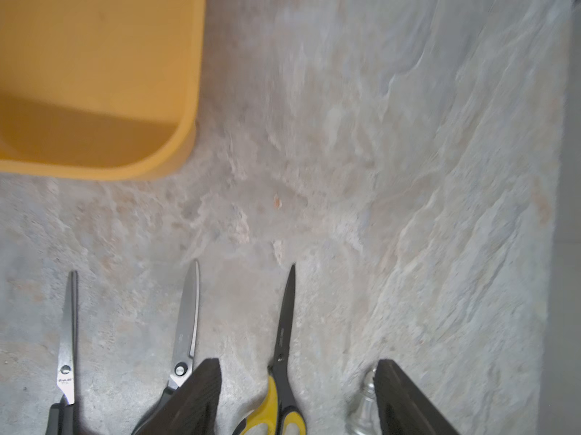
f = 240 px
What's the z-distance of the spot at pixel (x=279, y=191) from the camera, in mm? Roughly is fine. Tell me briefly. Its depth is about 225 mm.
Give the depth of the spot at pixel (x=377, y=75) relative to the camera. Give it in mm. Roughly is fine. Tell me briefly. 247 mm or so.
Please estimate how far the spot at pixel (x=290, y=193) lies from the spot at pixel (x=490, y=369). Give it in mm. Roughly is fine. Tell me briefly. Approximately 287 mm.
Which of the spot at pixel (x=290, y=193) and the spot at pixel (x=510, y=409) is at the greater distance from the camera? Tell me briefly. The spot at pixel (x=510, y=409) is the more distant one.
Work out how far the spot at pixel (x=570, y=228) is from the spot at pixel (x=495, y=138). Give it in mm. Roughly is fine. Tell me briefly. Around 174 mm, point to point.
Judge whether the spot at pixel (x=570, y=228) lies more than 150 mm away from the camera. Yes.
From the camera's point of view, is the spot at pixel (x=495, y=138) more than 500 mm away? No.
